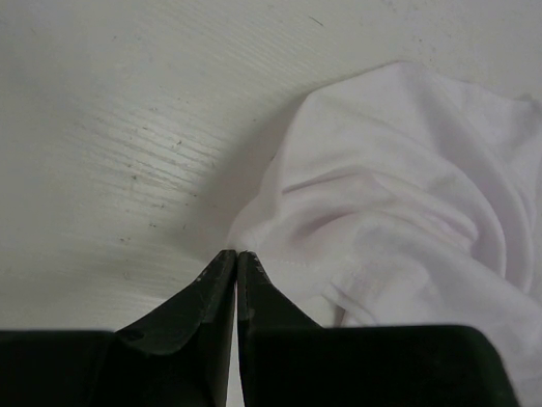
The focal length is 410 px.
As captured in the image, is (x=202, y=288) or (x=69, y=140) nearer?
(x=202, y=288)

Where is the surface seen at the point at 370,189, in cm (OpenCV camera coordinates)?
(6.2, -0.9, 25.8)

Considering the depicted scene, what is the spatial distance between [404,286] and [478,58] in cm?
19.8

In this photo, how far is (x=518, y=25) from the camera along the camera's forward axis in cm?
36.4

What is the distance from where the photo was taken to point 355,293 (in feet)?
0.818

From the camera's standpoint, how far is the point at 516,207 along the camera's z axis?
1.044 feet

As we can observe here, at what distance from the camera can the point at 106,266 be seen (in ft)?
0.590

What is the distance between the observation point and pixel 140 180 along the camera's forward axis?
7.41 inches

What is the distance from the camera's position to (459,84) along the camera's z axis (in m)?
0.318

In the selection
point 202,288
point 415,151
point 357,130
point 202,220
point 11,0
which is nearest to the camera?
point 202,288

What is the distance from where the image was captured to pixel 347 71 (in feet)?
0.845

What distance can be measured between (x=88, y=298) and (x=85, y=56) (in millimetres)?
107

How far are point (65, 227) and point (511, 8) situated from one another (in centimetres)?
39.0

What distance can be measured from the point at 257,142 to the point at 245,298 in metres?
0.138

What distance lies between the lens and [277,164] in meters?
0.226

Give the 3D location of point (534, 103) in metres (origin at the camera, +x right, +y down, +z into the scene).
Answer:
(0.236, -0.089, 0.375)

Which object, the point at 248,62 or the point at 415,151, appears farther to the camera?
the point at 415,151

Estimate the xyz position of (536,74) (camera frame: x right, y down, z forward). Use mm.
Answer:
(241, -117, 382)

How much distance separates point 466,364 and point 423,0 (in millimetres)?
320

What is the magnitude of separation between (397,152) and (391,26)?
0.085 meters

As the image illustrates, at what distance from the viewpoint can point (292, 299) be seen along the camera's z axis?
0.763ft

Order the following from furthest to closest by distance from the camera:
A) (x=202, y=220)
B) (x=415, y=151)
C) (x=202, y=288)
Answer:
(x=415, y=151), (x=202, y=220), (x=202, y=288)

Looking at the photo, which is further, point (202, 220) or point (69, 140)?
point (202, 220)
